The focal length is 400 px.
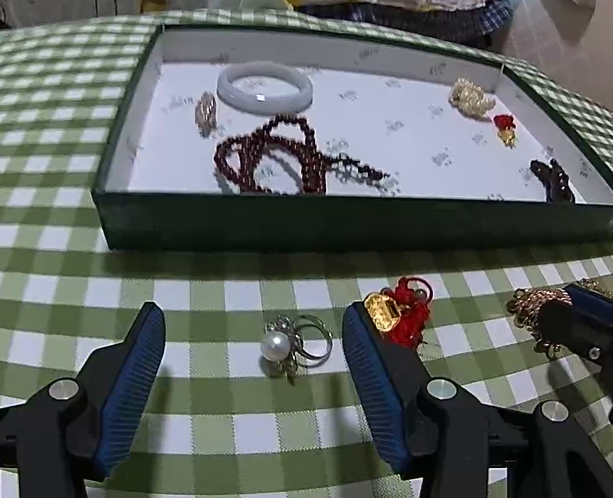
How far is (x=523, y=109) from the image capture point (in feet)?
1.07

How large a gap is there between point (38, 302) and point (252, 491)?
0.364 ft

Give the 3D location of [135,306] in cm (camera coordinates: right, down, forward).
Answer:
(-6.7, 2.4, 14.8)

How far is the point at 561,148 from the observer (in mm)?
286

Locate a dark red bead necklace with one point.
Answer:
(275, 159)

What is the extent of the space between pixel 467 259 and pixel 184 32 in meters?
0.27

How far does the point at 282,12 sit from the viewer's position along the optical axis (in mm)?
459

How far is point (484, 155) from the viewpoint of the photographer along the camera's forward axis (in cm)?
27.2

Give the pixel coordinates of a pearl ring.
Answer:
[295,346]

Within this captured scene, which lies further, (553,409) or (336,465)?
(336,465)

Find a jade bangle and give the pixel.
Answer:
(265, 85)

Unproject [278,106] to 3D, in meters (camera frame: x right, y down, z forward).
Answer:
(-0.017, -0.093, 0.253)

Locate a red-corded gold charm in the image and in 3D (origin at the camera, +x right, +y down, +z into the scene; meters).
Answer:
(402,313), at (0.040, 0.027, 0.160)

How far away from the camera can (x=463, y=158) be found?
10.34 inches

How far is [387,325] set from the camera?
157 mm

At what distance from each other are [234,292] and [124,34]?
317 mm

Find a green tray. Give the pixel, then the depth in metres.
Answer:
(360, 227), 0.174 metres

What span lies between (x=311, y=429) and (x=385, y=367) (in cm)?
5.5

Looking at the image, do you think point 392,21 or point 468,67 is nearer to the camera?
point 468,67

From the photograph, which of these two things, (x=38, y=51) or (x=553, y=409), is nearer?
(x=553, y=409)

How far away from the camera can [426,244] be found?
192 mm

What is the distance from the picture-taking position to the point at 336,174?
0.732ft
